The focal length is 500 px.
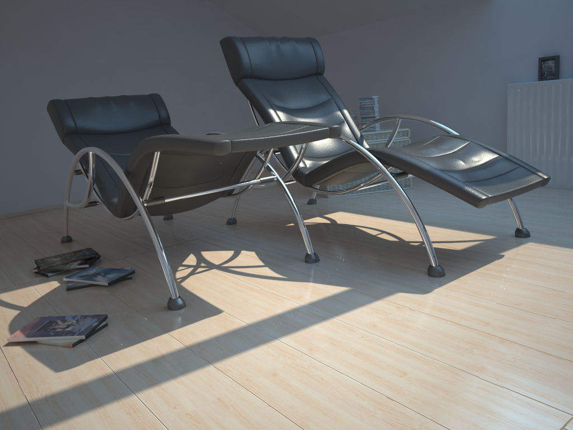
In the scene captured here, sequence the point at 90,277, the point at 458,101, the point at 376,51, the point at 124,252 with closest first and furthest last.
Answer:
the point at 90,277, the point at 124,252, the point at 458,101, the point at 376,51

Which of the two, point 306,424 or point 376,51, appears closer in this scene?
point 306,424

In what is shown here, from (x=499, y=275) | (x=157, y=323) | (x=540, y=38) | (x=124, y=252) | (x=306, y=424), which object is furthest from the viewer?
(x=540, y=38)

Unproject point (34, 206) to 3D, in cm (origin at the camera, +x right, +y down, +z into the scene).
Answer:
(-238, -8, 470)

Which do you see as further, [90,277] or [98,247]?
[98,247]

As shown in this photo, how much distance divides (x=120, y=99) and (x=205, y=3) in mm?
2708

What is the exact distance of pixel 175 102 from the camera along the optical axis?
214 inches

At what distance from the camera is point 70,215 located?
14.5 feet

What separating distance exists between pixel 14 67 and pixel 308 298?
152 inches

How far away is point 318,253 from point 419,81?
8.88 ft

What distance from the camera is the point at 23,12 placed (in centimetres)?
445

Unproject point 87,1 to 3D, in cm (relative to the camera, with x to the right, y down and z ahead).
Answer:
(-192, -205, 477)

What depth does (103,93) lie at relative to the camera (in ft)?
16.3

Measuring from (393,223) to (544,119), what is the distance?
5.15ft

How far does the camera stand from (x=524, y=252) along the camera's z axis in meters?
2.40

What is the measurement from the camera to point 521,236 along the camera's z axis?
8.61 feet

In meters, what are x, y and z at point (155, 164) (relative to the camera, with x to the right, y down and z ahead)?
(-0.56, -0.22, 2.12)

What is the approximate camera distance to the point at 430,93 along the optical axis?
15.1ft

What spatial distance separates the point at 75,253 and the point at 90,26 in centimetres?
291

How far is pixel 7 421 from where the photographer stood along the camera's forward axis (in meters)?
1.38

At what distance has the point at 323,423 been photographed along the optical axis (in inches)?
49.5

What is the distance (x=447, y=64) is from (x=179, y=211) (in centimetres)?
291

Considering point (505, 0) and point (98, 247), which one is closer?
point (98, 247)
